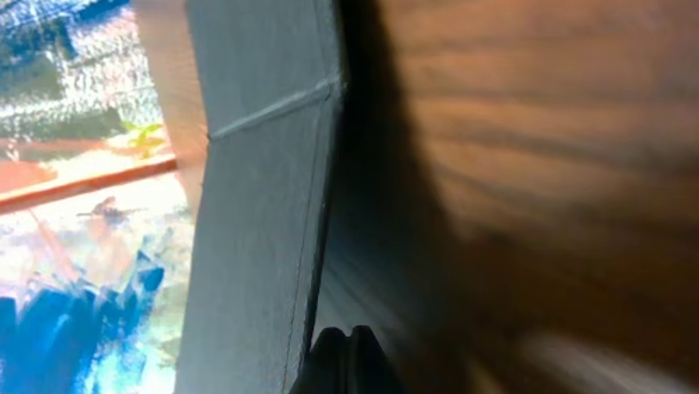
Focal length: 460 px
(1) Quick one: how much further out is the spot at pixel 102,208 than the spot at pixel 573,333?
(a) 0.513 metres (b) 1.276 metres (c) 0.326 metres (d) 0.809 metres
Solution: d
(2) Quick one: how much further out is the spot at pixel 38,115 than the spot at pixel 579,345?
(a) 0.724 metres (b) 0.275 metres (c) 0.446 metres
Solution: a
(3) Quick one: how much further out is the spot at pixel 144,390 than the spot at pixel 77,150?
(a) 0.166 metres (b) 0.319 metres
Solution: a
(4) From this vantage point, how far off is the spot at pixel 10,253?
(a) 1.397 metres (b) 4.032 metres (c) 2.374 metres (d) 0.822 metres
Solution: d
